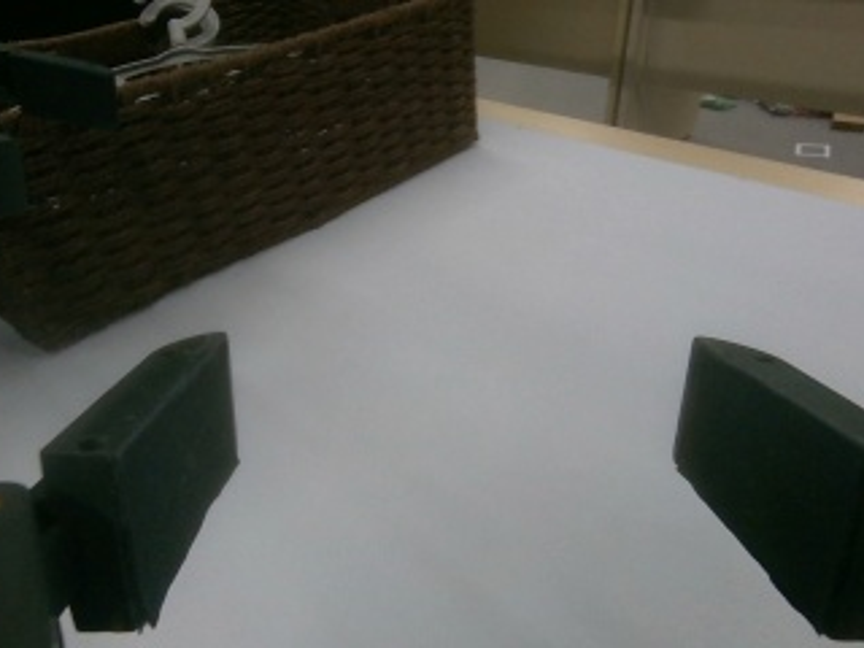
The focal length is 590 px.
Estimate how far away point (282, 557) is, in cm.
21.5
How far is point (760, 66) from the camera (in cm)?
140.2
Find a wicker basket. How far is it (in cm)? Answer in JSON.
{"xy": [268, 133], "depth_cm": 36.5}
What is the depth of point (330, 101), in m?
0.39
